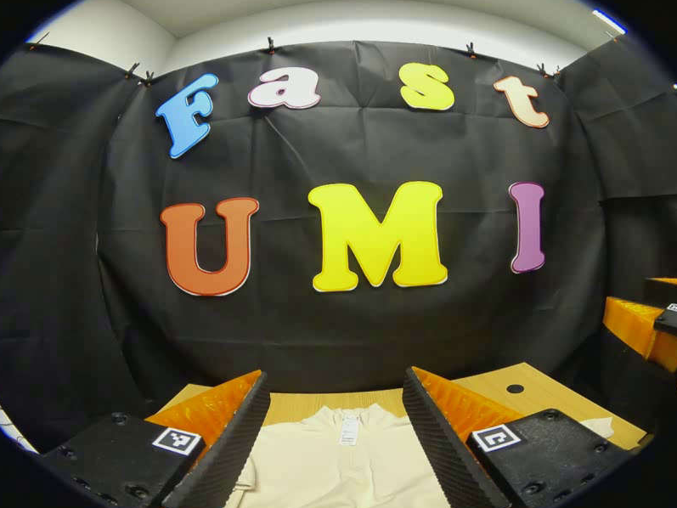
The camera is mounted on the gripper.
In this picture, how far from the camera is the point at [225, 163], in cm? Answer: It's roughly 70.3 cm from the lens.
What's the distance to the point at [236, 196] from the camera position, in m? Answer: 0.697 m, roughly.
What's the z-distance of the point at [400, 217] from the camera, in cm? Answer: I'd say 66.2 cm.
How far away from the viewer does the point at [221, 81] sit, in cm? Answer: 70.2 cm.
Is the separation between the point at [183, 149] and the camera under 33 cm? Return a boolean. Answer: False
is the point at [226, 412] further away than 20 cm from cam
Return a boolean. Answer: False
